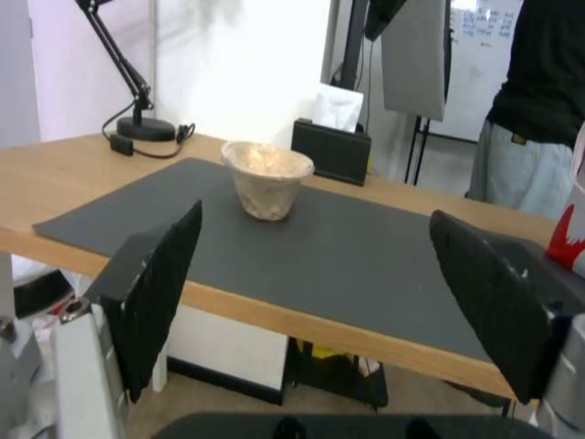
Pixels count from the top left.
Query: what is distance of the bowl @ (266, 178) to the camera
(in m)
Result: Its depth is about 0.397 m.
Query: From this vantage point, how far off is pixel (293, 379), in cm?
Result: About 126.8 cm from the camera.
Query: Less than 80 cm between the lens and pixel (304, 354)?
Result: No
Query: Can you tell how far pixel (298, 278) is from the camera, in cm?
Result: Roughly 35.5 cm.
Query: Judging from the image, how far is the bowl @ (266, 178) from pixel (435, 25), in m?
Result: 1.658 m or so.
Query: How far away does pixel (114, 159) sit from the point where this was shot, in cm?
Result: Depth: 59.0 cm.
